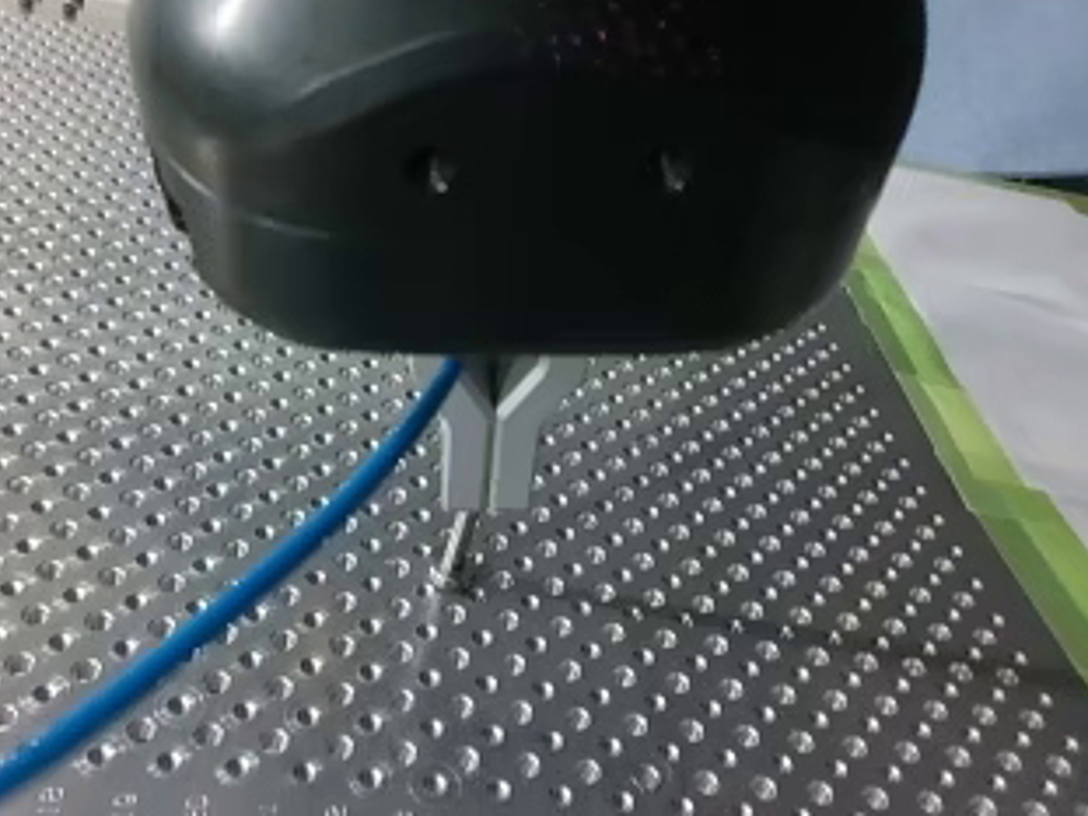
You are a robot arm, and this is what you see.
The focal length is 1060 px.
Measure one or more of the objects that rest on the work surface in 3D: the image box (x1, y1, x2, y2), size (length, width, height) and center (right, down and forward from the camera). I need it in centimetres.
1. metal post: [434, 511, 479, 585], [1.0, 0.7, 2.9], [-3.2, 5.3, 38.3] cm

